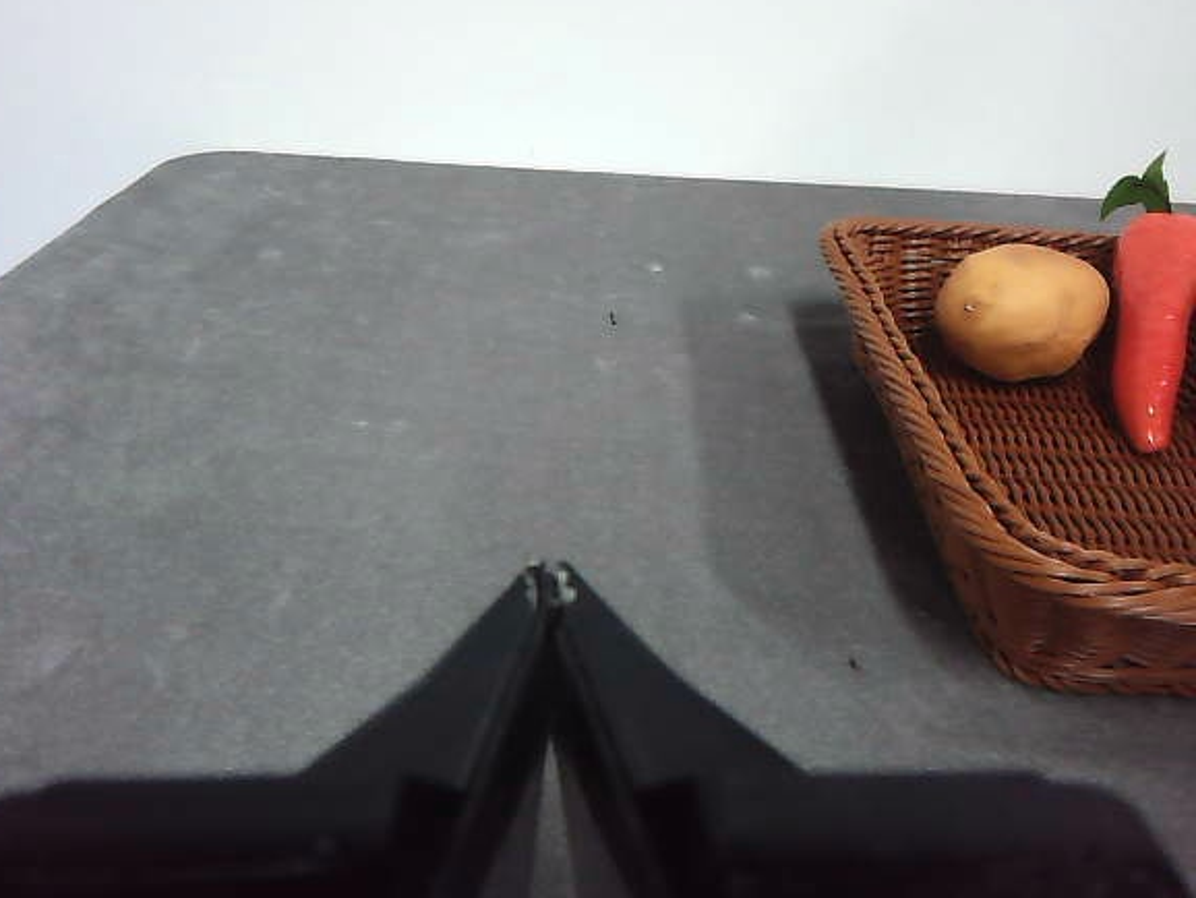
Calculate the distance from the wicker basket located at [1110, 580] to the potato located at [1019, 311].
It's about 19.1 centimeters.
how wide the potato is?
6.6 centimeters
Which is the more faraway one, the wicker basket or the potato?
The more distant is the potato.
